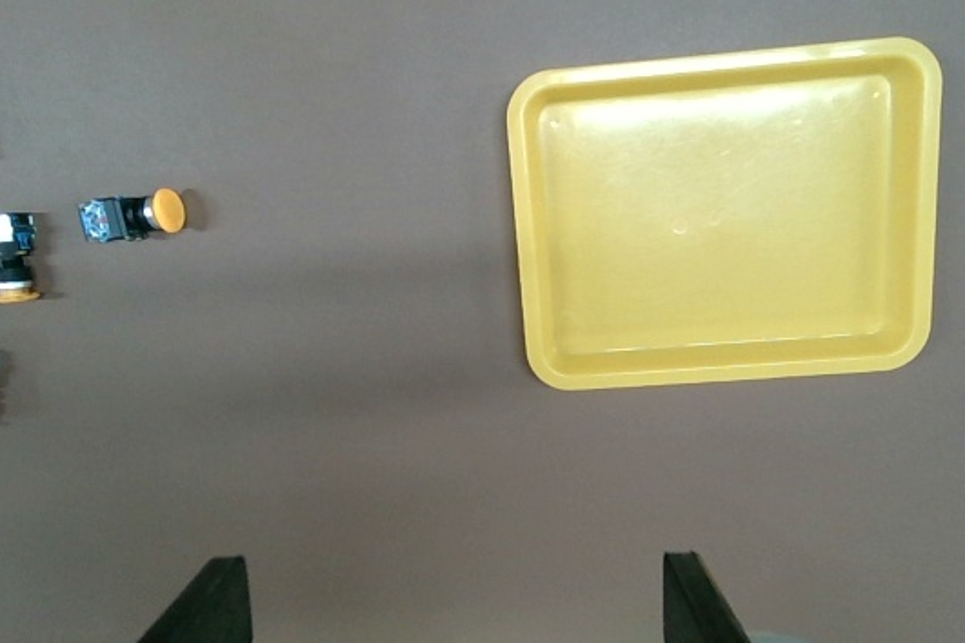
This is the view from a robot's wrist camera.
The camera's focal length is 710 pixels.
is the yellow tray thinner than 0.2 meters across no
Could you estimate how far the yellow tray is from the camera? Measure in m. 0.589 meters
